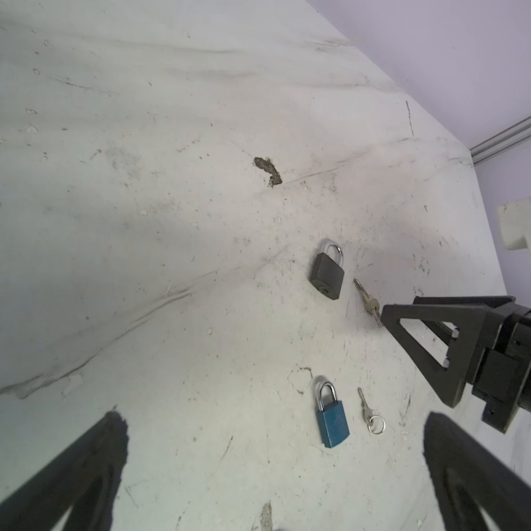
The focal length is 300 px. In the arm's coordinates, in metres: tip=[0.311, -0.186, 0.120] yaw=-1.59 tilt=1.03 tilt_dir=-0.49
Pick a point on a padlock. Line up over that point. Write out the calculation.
Padlock: at (329, 415)
Where the gripper would land: (166, 419)
Offset right in the picture ≈ 0.121 m
Offset up in the picture ≈ -0.002 m
Picture right, in the arm's axes = (cos(yaw), sin(yaw)) = (cos(-1.59), sin(-1.59)) = (-0.019, -1.000)
Picture up, in the arm's axes = (-sin(yaw), cos(yaw)) = (1.000, -0.019)
Move = offset right × picture right + offset up × picture up = 0.121 × (-0.019, -1.000) + (-0.002) × (1.000, -0.019) = (-0.004, -0.121) m
Target = tip + move = (0.311, -0.186) + (-0.004, -0.121) = (0.307, -0.307) m
Distance to move = √((-0.004)² + (-0.121)²) = 0.121 m
Lined up before moving (within 0.02 m)? 0.121 ≥ 0.02, so no
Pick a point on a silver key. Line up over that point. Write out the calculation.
Silver key: at (371, 303)
Where the gripper would land: (166, 419)
Offset right in the picture ≈ 0.196 m
Offset up in the picture ≈ 0.095 m
Picture right, in the arm's axes = (cos(yaw), sin(yaw)) = (cos(-1.59), sin(-1.59)) = (-0.019, -1.000)
Picture up, in the arm's axes = (-sin(yaw), cos(yaw)) = (1.000, -0.019)
Move = offset right × picture right + offset up × picture up = 0.196 × (-0.019, -1.000) + 0.095 × (1.000, -0.019) = (0.091, -0.198) m
Target = tip + move = (0.311, -0.186) + (0.091, -0.198) = (0.402, -0.384) m
Distance to move = √(0.091² + (-0.198)²) = 0.218 m
Lined up before moving (within 0.02 m)? 0.218 ≥ 0.02, so no
